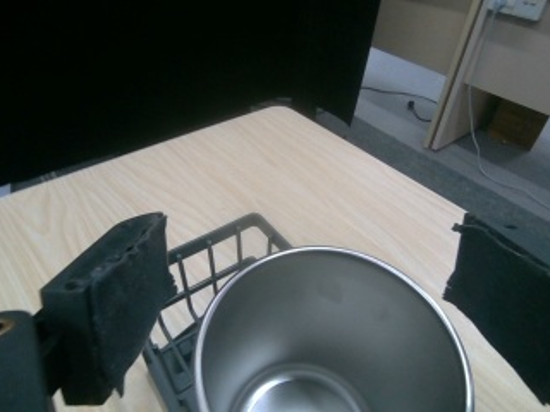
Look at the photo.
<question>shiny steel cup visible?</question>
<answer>yes</answer>
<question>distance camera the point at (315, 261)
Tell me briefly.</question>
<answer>153 millimetres.</answer>
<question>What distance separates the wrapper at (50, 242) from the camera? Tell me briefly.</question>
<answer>I can't answer that: there isn't a wrapper in the photo.</answer>
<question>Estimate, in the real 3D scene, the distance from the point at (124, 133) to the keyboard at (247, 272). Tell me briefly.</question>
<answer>This photo doesn't show any keyboard.</answer>
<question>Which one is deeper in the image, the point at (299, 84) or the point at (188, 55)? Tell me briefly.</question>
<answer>The more distant is the point at (299, 84).</answer>
